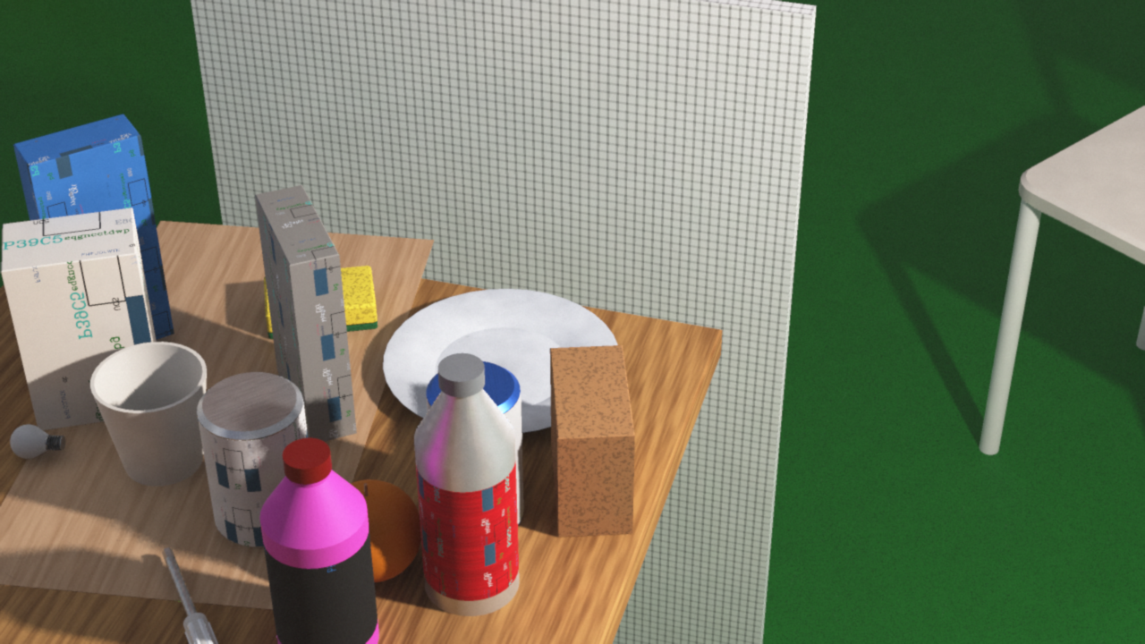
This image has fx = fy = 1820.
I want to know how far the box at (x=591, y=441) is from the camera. 4.2 feet
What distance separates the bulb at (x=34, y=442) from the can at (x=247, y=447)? 0.7 feet
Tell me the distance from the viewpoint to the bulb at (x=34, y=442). 4.5 feet
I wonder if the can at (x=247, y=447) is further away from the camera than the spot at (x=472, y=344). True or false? false
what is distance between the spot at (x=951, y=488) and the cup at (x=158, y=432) 5.0 feet
